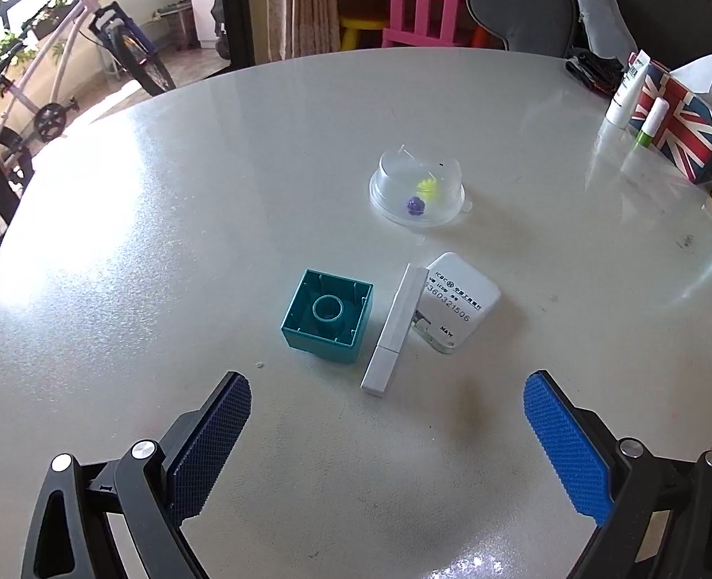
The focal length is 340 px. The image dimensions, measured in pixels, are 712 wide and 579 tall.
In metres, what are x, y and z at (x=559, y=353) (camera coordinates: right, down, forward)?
(0.103, 0.034, 0.151)

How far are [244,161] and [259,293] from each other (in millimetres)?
123

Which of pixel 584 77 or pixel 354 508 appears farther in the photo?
pixel 584 77

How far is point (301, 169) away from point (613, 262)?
0.745ft

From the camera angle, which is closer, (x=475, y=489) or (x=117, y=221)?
(x=475, y=489)

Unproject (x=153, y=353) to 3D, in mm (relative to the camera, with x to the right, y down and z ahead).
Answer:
(-108, 34, 157)

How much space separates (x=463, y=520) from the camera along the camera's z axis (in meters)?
0.113

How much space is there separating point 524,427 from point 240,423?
11.9 cm

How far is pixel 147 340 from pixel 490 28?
77.8 centimetres

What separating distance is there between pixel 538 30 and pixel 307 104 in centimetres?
55.2

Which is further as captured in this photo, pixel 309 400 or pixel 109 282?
pixel 109 282

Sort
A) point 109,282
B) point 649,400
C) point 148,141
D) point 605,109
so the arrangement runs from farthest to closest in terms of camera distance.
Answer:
point 605,109, point 148,141, point 109,282, point 649,400

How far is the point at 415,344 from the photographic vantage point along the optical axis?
6.22 inches

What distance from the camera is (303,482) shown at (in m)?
0.125

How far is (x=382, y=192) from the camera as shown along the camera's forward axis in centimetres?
19.6

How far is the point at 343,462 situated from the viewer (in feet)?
0.426

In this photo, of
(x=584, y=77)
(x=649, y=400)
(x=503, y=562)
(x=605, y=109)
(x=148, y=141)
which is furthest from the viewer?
(x=584, y=77)

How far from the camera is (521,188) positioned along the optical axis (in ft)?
0.717

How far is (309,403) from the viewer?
0.473ft

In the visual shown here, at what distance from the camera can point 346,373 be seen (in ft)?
0.497

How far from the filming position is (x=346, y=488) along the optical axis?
12.4cm

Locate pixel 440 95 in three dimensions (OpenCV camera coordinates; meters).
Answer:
(0.081, -0.195, 0.296)
